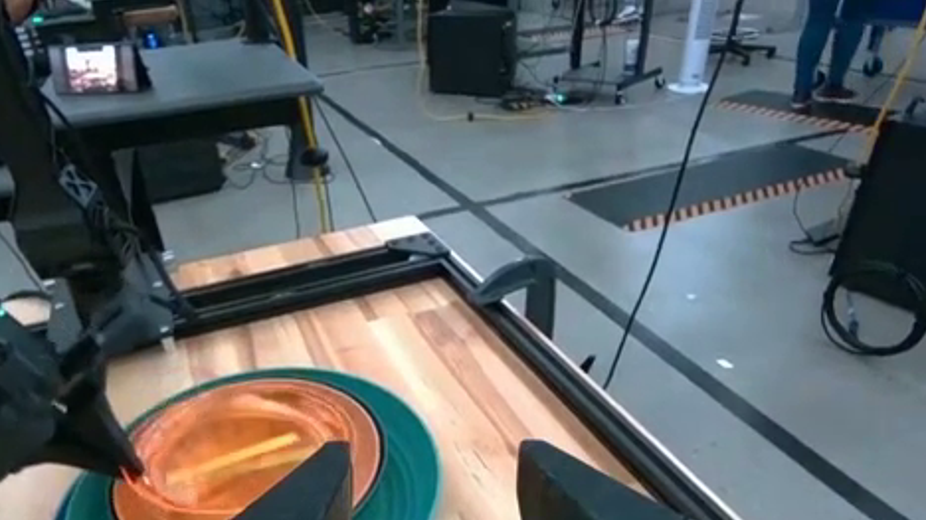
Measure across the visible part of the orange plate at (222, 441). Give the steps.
True span ≈ 18.4 cm
Opposite edges: (113, 494), (372, 422)
Apparent span = √((372 − 113)² + (494 − 422)²) = 269 px
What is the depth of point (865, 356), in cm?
181.6
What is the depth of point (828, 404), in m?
1.67
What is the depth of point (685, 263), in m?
2.33
